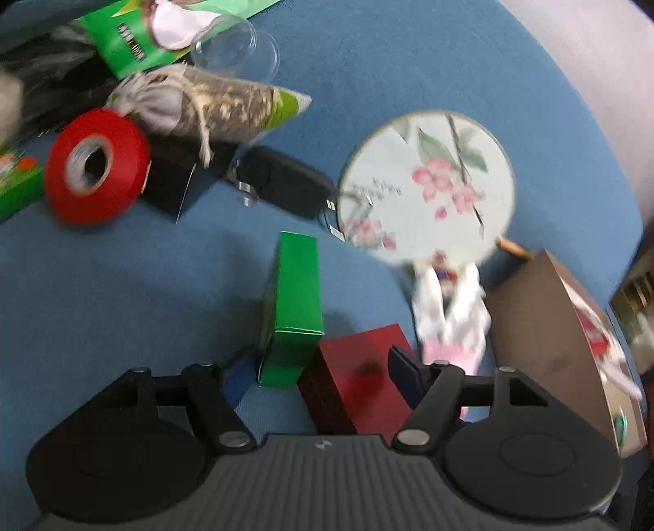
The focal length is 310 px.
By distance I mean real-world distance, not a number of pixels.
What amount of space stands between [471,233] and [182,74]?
12.44 inches

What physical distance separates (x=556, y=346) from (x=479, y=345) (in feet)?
0.33

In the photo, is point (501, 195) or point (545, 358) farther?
point (501, 195)

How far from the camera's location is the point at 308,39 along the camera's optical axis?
20.6cm

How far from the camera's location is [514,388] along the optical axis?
3.00 inches

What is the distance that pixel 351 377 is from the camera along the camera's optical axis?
0.455 ft

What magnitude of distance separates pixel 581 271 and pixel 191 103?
21.56 inches

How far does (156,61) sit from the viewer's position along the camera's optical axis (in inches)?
6.61

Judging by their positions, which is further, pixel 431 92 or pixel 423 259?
pixel 423 259

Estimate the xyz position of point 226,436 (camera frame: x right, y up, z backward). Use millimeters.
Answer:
(-22, -37, -61)

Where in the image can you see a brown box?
[548,326]

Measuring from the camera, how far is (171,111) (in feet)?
0.49

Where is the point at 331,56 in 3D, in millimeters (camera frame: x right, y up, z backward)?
(8, 193, -216)

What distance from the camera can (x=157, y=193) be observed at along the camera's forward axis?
17.8 cm

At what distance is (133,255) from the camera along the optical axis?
0.16m

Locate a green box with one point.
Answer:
[296, 302]

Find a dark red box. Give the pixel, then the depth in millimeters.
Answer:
(360,375), 141 millimeters

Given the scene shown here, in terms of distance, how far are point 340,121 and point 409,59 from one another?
0.09 meters

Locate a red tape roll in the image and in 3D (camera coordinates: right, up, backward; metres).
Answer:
[95, 167], at (-0.141, 0.068, -0.142)

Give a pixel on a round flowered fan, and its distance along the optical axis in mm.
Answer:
(429, 184), 281 mm

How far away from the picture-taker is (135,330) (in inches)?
5.35

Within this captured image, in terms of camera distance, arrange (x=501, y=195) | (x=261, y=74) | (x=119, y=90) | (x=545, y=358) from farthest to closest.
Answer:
(x=501, y=195) > (x=545, y=358) > (x=261, y=74) > (x=119, y=90)
